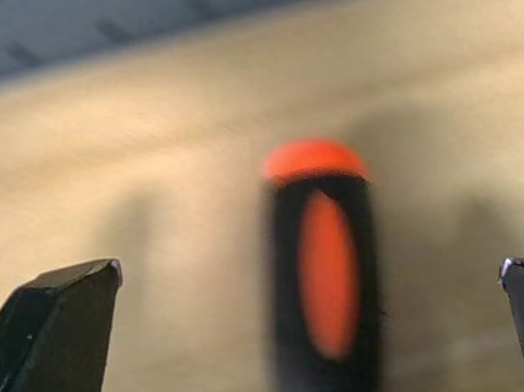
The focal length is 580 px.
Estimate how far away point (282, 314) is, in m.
0.123
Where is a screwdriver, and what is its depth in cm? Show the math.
Pixel: (327, 315)
Edges: (270, 351), (379, 346)
Apparent span = sqrt((379 - 270)^2 + (351 - 346)^2) = 109 px
True span: about 2.3 cm
Distance from the camera = focal length * true span / apparent span = 580 * 2.3 / 109 = 12.2 cm
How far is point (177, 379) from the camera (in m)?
0.131
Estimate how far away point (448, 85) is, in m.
0.154
